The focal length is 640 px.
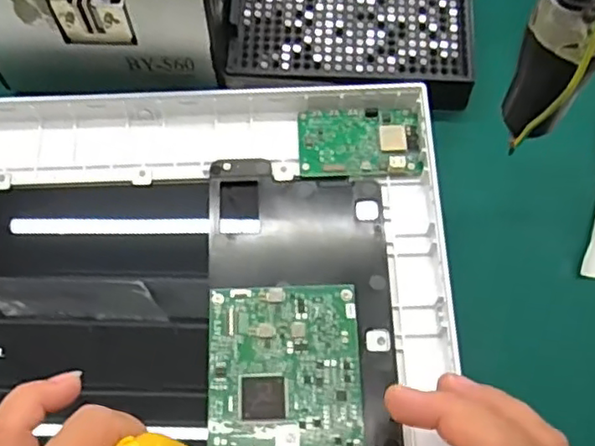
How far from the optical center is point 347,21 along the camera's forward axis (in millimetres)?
394

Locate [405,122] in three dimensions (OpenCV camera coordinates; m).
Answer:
(0.057, -0.052, 0.357)

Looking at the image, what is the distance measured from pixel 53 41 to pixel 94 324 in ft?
3.02

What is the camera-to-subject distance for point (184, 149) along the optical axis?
35.4cm

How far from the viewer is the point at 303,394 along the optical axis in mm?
283

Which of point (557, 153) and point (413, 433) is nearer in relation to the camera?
point (413, 433)

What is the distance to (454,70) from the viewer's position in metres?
0.38

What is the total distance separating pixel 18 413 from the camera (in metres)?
0.22

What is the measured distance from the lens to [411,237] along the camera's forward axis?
33.0cm

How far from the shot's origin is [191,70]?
1.185 feet

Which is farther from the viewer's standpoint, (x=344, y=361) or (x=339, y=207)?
(x=339, y=207)

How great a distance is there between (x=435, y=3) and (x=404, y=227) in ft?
0.49

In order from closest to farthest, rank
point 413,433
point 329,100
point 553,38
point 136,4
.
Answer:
point 553,38 < point 413,433 < point 136,4 < point 329,100

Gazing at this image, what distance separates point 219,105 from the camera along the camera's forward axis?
358mm

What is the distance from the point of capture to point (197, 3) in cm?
32.0

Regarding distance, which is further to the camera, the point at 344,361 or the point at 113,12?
the point at 113,12

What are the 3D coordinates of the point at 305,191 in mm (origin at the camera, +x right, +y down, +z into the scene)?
(4, -15, 338)

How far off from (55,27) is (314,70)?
13.8cm

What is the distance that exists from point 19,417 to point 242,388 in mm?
97

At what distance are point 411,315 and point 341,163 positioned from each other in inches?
3.57

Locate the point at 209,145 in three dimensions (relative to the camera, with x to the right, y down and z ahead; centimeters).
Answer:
(-4.8, -4.1, 35.6)

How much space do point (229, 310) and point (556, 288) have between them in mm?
170

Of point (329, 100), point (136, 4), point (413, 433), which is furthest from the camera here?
point (329, 100)
